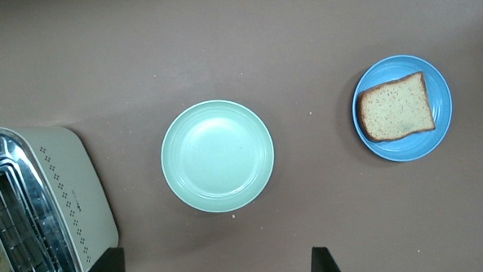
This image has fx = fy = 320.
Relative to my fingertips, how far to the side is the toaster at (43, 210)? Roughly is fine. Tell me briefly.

From here, 23 cm to the left.

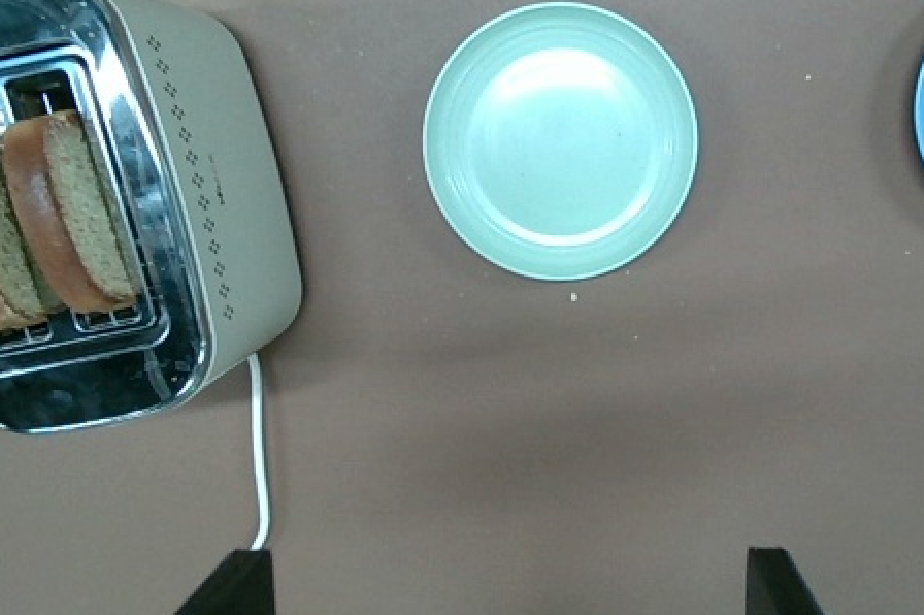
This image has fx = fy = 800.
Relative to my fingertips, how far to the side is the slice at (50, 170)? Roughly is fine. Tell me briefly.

From here, 24 cm to the left.

